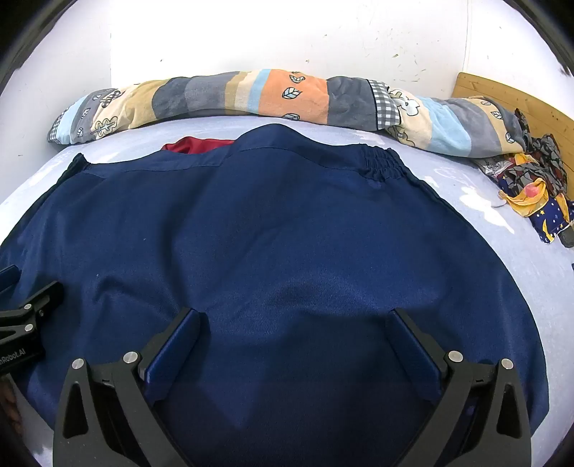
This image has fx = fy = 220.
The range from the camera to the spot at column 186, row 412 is 0.067 m.
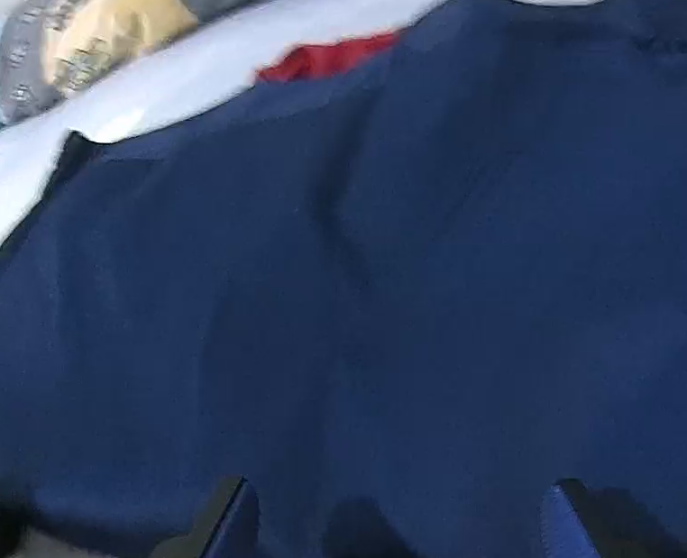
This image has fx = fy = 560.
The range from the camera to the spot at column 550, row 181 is 0.209 m.
